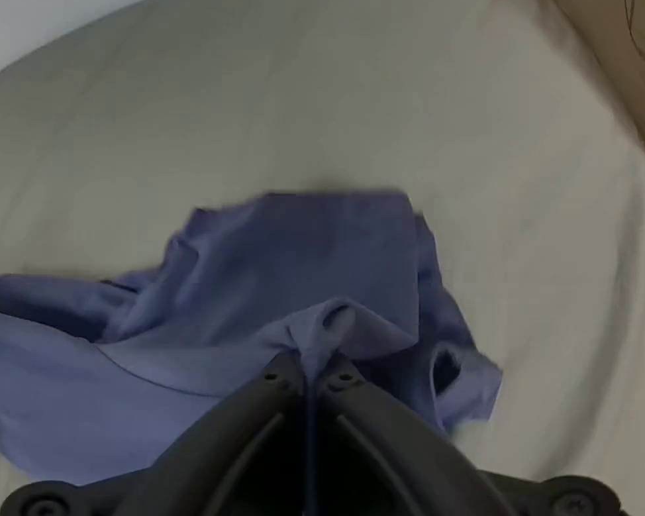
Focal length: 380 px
* **the point at (89, 247) distance from viewpoint:** 30.5cm
* **measured depth of the point at (483, 410):** 19.5cm
* **the point at (177, 157) camera range:** 32.7cm
* **the point at (57, 230) z distance from camera:** 32.6cm
* **closest between the point at (229, 10) and the point at (366, 103):** the point at (366, 103)
* **the point at (594, 70) depth estimate:** 27.8cm
